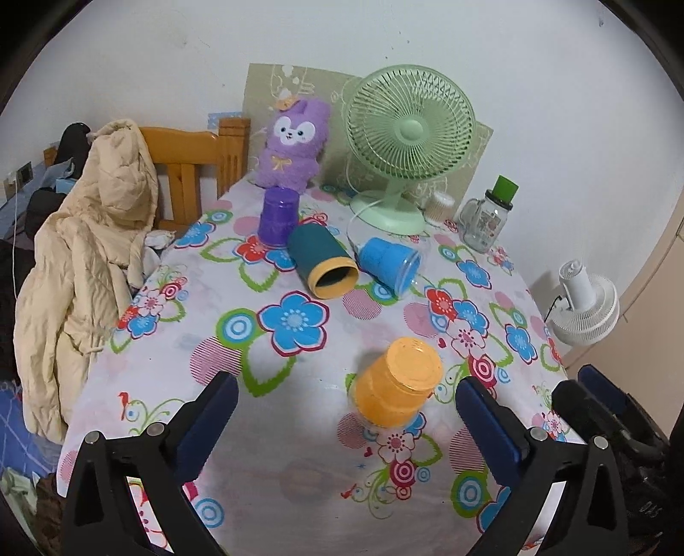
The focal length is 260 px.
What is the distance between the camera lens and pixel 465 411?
0.097m

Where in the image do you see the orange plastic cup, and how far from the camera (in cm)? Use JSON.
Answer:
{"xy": [397, 392], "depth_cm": 19.9}

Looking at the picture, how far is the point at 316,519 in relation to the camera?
0.164 m

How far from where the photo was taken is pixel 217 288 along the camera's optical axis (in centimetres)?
31.3

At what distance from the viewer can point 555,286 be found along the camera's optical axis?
2.596 ft

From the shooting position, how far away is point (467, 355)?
0.333m

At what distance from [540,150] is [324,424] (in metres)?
0.797

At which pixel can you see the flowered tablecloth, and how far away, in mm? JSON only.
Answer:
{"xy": [178, 342], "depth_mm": 247}

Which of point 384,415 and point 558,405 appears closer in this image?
point 558,405

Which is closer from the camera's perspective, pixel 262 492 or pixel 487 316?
pixel 262 492

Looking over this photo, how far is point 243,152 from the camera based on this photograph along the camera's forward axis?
524 mm

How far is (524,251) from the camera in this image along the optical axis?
28.02 inches

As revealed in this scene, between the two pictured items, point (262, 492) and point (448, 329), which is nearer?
point (262, 492)

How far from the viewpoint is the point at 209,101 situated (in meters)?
0.444

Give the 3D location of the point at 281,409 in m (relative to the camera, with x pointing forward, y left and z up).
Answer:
(0.232, 0.061, -0.106)

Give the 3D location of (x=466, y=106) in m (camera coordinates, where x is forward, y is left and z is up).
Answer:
(0.298, -0.191, 0.303)

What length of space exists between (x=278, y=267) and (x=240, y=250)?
0.071 metres

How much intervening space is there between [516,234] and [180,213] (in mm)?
1019

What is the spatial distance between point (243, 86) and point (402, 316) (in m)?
0.615

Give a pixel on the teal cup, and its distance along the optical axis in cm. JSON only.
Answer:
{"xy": [322, 267], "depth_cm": 30.8}
